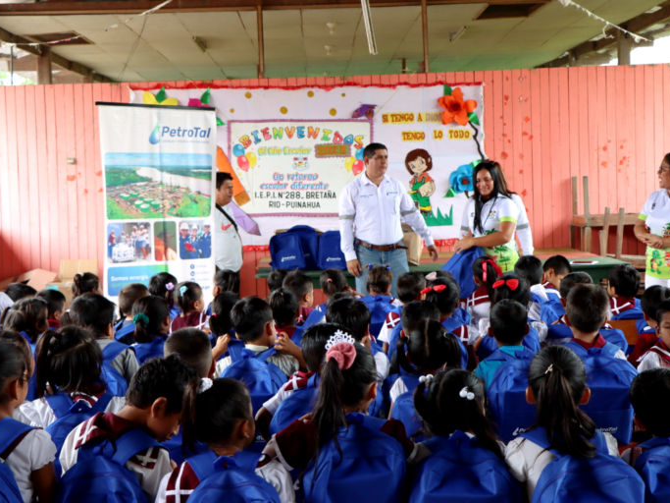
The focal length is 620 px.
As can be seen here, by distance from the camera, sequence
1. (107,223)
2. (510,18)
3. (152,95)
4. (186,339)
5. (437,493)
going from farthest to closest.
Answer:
(510,18) → (152,95) → (107,223) → (186,339) → (437,493)

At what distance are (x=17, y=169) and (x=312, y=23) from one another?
3538mm

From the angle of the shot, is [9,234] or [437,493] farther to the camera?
[9,234]

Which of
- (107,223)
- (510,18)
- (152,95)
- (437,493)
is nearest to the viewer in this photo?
(437,493)

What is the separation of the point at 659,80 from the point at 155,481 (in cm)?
647

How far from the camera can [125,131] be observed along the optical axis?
446 cm

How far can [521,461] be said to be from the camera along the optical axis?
4.56 ft

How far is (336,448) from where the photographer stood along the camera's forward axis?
4.57ft

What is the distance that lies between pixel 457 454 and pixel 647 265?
2.89 meters

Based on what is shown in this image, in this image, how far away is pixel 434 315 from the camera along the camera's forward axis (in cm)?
233

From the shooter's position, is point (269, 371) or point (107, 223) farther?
point (107, 223)

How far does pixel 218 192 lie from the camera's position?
4652mm

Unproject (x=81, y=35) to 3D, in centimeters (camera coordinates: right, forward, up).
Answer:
(-292, 714, 249)

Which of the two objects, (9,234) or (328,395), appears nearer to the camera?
(328,395)

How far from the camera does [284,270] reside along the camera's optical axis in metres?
3.93

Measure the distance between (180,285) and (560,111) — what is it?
183 inches

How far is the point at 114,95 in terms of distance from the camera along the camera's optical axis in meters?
6.16

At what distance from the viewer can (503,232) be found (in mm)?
3699

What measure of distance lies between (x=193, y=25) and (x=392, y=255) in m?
4.22

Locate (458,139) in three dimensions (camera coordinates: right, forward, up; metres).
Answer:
(1.24, 6.16, 1.11)

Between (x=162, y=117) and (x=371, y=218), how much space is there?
5.59 feet

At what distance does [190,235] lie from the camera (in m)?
4.46

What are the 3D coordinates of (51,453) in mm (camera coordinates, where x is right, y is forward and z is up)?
(-638, 1390, -454)
